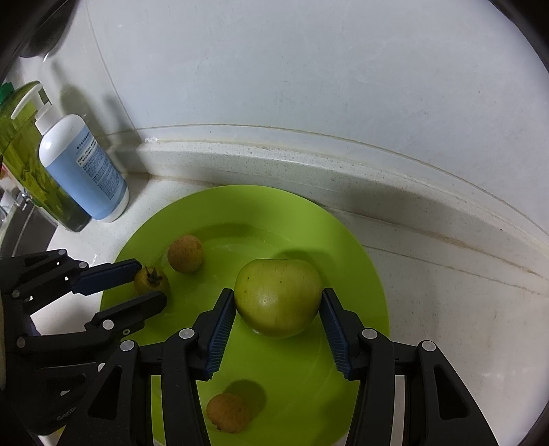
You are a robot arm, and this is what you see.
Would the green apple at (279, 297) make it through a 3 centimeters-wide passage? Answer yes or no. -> No
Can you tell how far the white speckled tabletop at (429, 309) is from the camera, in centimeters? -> Around 13 centimeters
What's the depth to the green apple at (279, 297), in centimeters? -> Around 10 centimeters
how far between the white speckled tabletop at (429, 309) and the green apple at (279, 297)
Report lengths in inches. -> Around 5 inches
